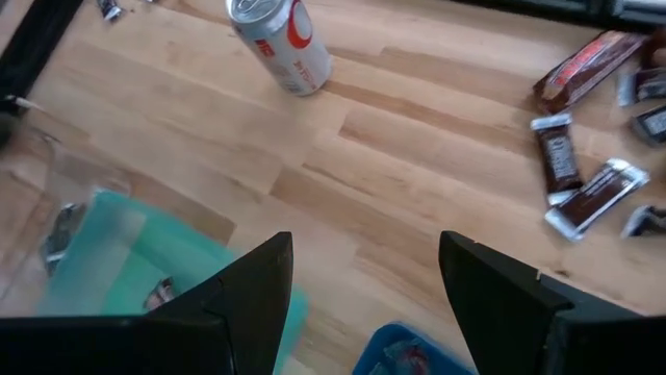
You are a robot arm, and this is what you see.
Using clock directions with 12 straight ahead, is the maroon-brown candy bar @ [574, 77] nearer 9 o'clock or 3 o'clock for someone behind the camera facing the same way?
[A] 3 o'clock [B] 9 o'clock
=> A
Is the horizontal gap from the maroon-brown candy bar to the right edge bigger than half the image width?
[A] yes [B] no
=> B
